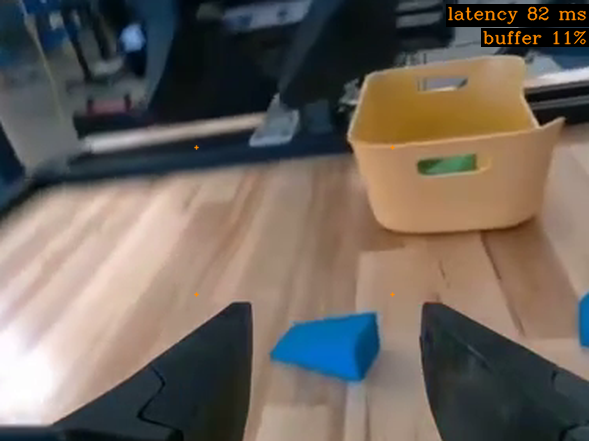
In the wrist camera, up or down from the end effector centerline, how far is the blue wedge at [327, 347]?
9.2 centimeters down.
